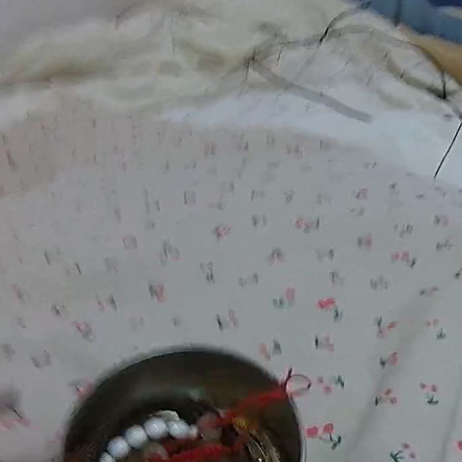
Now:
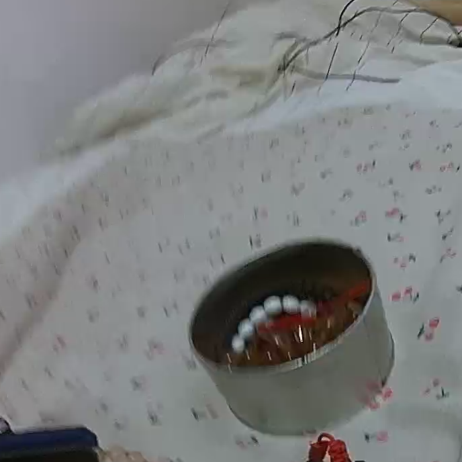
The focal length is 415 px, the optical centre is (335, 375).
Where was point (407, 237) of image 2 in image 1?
[338, 347]
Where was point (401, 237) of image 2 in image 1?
[330, 344]
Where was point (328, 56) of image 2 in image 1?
[300, 64]
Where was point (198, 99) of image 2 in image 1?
[149, 68]
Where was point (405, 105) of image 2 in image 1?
[367, 151]
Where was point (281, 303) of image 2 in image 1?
[175, 423]
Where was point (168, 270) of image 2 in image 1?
[49, 296]
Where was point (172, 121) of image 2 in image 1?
[113, 84]
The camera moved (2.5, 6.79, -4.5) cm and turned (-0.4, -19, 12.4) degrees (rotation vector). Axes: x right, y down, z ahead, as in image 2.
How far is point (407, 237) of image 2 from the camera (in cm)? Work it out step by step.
Same point in image 1: (338, 347)
Lens distortion: too large to triangulate
Estimated depth ≈ 26.6 cm
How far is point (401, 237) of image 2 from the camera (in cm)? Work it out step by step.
Same point in image 1: (330, 344)
Lens distortion: too large to triangulate
Estimated depth ≈ 26.9 cm
